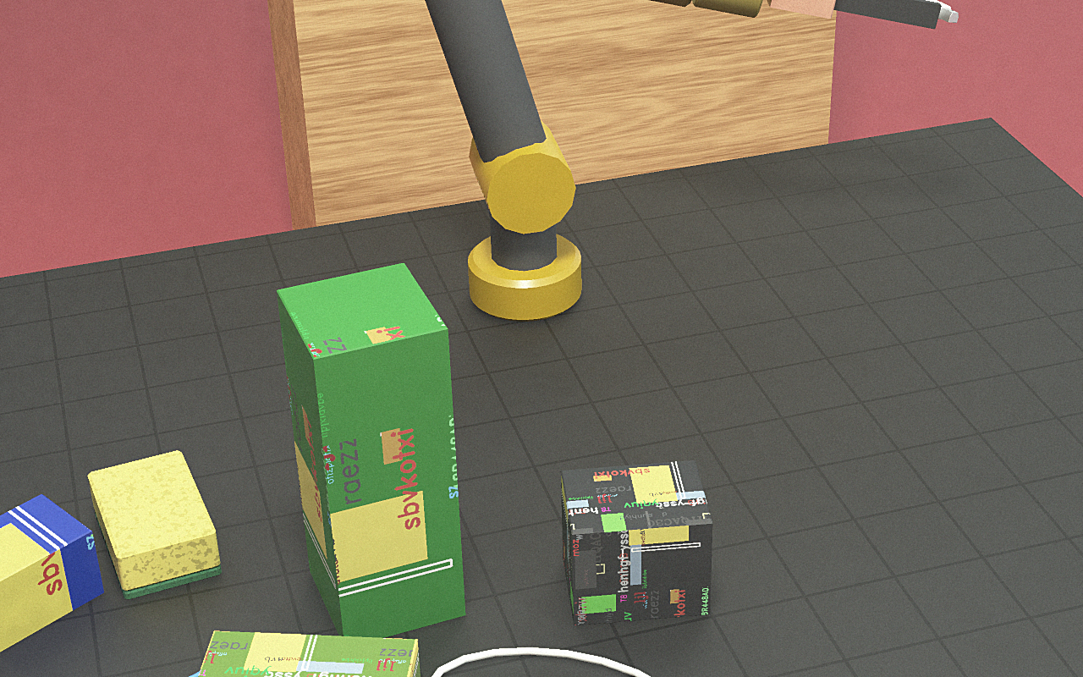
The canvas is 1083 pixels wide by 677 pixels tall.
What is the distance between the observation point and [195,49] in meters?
3.427

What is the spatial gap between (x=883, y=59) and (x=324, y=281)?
243.6cm

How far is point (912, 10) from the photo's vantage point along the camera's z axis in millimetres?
1318

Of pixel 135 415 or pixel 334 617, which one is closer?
pixel 334 617

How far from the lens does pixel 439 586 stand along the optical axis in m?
1.078

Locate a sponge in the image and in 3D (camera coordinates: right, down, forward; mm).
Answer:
(154, 525), at (-232, 112, 1122)

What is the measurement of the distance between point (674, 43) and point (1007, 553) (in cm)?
134.2

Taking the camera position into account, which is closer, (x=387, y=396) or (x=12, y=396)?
(x=387, y=396)

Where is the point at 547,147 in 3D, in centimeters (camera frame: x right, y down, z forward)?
(0.4, -13.4, 131.7)

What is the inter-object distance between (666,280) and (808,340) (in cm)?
13.1

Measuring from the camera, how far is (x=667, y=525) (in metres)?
1.055

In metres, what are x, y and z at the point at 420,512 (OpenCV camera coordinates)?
(-0.067, 0.097, 1.046)

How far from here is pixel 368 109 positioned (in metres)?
2.297

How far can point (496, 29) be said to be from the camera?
1.262 m

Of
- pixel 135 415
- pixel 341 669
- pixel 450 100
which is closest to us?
pixel 341 669

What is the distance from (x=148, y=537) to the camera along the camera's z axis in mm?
1112

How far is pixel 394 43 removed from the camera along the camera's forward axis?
7.421 feet

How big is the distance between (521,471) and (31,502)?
30.7 cm
